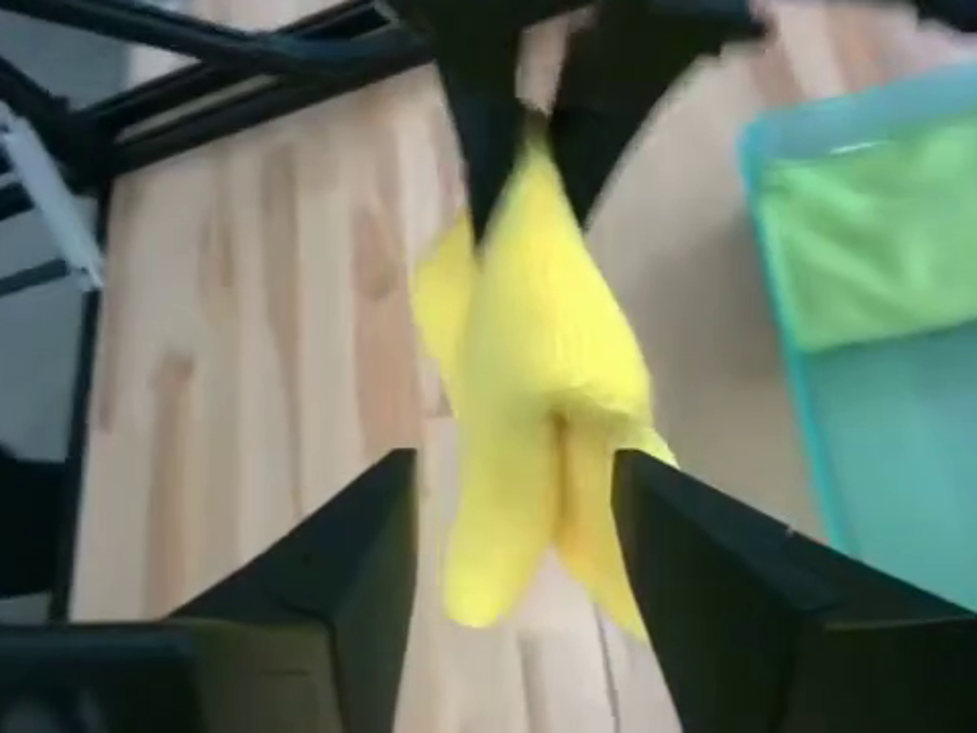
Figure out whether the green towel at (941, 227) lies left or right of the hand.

Easy: right.

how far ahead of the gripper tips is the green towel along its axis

Approximately 0.214 m.

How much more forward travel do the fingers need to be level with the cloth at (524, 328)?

Around 0.029 m forward.

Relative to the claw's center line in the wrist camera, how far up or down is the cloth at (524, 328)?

About 0.017 m up.

